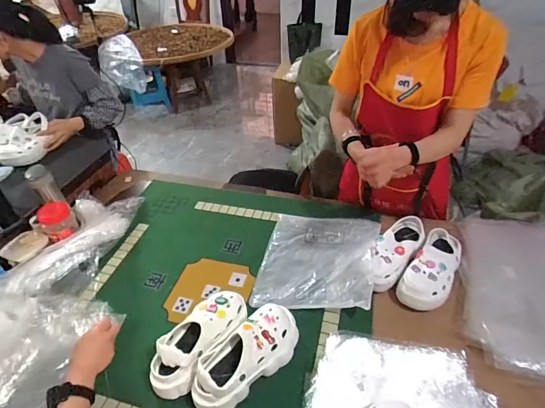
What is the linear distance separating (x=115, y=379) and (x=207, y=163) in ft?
5.363

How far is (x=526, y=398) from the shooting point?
0.708 meters

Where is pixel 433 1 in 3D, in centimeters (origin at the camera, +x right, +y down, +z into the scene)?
(28.5, -35.9, 63.3)

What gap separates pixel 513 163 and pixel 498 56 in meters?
0.965

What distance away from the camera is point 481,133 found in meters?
1.780

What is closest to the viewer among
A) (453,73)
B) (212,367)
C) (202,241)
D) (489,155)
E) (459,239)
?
(212,367)

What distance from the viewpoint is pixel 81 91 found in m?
1.367

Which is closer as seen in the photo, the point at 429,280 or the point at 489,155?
the point at 429,280

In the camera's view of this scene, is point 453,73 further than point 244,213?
No

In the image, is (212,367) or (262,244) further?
(262,244)

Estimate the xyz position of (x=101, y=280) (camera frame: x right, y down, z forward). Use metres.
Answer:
(-0.464, 0.208, 0.962)

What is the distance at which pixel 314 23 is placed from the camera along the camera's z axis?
206.7cm

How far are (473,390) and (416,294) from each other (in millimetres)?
229

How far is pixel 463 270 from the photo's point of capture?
89.6 cm

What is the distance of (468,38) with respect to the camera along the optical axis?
75.7 cm

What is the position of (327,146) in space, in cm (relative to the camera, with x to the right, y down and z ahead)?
(18.9, -19.8, 121.6)

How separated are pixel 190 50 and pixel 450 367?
8.373 feet

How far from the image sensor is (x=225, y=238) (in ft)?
3.536

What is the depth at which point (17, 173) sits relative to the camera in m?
1.100

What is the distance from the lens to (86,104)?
4.580 feet

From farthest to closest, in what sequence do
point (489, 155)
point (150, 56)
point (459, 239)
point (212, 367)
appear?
point (150, 56)
point (489, 155)
point (459, 239)
point (212, 367)

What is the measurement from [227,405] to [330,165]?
796mm

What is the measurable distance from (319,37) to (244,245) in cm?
159.1
